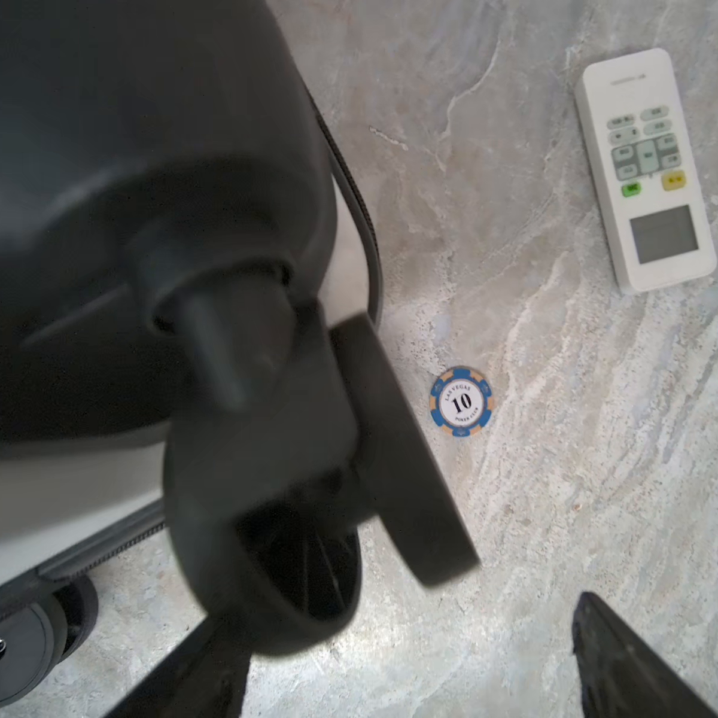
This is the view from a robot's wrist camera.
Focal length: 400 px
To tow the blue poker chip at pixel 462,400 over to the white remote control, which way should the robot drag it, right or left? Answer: right
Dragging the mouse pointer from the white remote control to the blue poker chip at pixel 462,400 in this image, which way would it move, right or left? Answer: left
